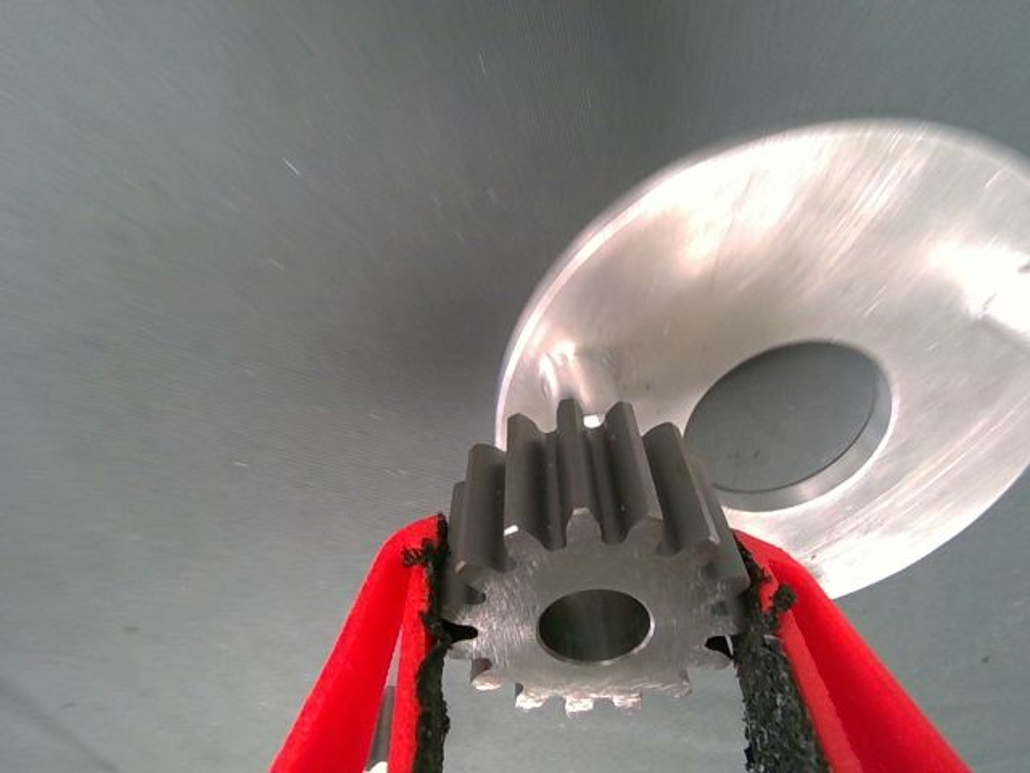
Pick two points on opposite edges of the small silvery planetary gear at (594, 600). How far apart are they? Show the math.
True size ≈ 4.2 cm
Edges: (591, 708), (600, 423)
Apparent size = √((600 − 591)² + (708 − 423)²) = 285 px
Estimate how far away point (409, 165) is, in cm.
11.3
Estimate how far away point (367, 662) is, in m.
0.07
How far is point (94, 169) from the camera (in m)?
0.11
